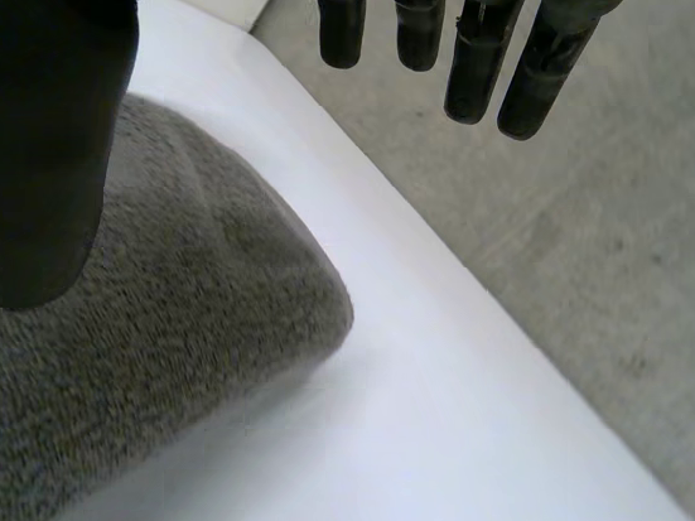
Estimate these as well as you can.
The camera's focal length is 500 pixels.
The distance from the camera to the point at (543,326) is 63.2 centimeters.
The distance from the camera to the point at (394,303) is 48.7 centimeters.
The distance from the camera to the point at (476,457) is 39.1 centimeters.
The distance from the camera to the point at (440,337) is 49.6 centimeters.
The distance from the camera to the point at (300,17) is 81.3 centimeters.
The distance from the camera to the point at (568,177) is 60.9 centimeters.
